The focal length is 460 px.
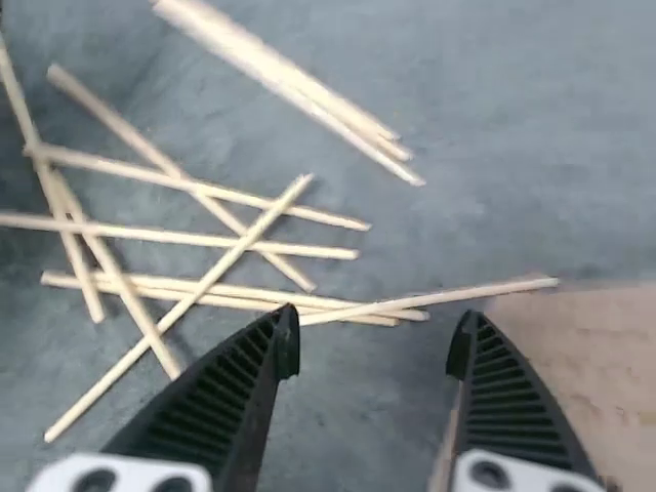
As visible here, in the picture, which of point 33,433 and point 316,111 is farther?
point 316,111

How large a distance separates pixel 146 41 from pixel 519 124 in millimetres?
250

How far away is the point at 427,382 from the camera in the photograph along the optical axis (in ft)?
0.89

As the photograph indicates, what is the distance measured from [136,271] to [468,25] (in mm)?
277

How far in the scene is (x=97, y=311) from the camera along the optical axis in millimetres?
248

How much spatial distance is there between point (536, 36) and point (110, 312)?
1.109 feet

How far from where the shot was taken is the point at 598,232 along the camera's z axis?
1.018 ft

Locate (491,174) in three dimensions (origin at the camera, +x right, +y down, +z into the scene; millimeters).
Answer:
(102, -48, 306)

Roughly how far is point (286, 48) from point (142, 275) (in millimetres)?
171

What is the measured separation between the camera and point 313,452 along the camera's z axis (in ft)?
0.83

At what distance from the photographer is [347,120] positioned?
0.29m

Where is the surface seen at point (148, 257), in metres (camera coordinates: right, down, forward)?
(-0.106, 0.006, 0.260)

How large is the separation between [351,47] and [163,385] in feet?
0.79

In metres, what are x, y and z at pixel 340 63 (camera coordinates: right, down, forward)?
(0.002, -0.122, 0.308)

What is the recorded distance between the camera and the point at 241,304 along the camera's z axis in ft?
0.85

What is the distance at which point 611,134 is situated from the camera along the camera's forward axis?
328mm

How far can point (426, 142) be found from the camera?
0.30 metres

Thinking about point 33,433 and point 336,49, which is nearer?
point 33,433

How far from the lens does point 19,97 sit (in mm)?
269

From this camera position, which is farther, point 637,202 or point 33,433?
point 637,202
